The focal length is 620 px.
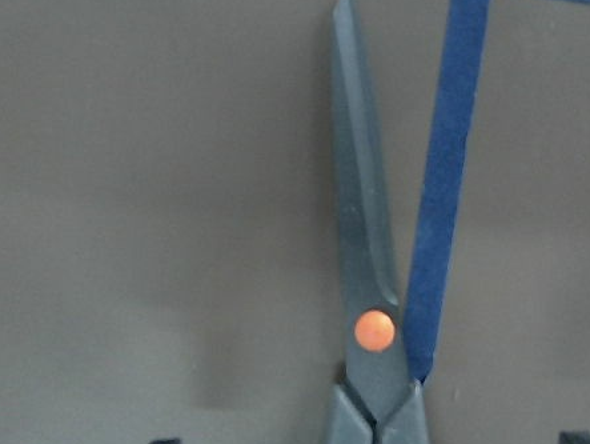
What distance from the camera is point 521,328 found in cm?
16.1

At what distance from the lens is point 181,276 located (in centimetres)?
15.7

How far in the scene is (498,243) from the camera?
0.158 metres

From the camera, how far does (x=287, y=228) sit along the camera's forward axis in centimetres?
15.6

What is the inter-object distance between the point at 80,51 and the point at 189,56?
0.026 meters

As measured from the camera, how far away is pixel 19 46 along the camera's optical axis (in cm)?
14.8

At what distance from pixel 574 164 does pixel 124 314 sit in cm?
12.1

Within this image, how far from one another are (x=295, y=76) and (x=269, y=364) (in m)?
0.073

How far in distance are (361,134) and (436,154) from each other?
2.0cm

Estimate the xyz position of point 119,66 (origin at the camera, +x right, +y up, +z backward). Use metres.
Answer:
(-0.042, 0.037, -0.149)

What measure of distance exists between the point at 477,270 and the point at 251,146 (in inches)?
2.61

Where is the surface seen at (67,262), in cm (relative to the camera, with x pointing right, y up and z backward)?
(-5.6, -1.0, -15.6)

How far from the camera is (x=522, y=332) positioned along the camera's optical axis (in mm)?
161

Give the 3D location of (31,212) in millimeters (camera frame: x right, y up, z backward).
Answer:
(-64, 2, -154)

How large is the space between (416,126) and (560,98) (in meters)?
0.037

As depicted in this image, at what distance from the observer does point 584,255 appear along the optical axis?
15.9 cm

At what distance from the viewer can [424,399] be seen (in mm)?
164

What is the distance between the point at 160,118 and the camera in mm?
151
